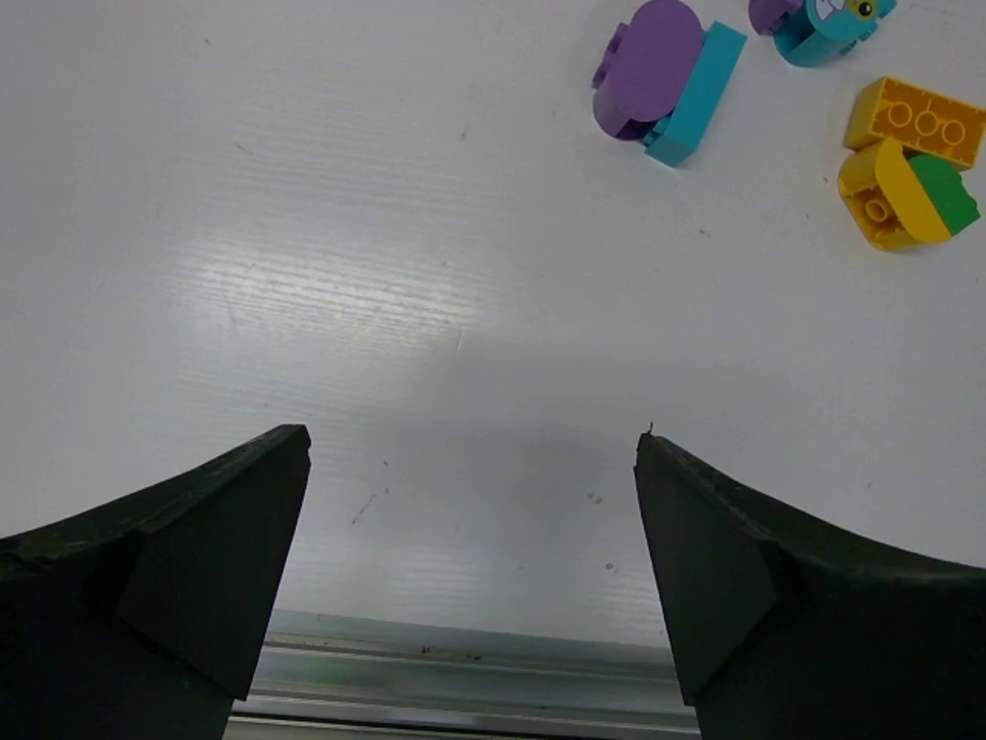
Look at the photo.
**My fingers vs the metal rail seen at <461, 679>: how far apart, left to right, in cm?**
1.2 cm left

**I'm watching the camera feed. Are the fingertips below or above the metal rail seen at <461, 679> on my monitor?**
above

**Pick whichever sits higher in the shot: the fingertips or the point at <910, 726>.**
the fingertips

